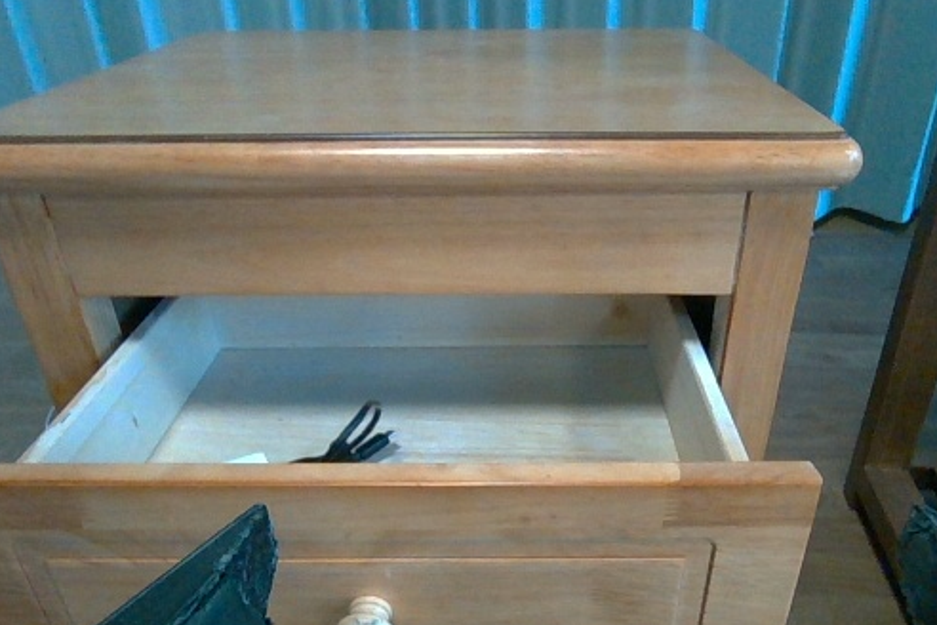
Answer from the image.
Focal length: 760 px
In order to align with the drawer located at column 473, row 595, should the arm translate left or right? left
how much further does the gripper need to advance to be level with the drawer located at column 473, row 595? 0.16 m
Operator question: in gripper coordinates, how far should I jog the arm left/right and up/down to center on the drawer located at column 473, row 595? left: 0.03 m, down: 0.18 m
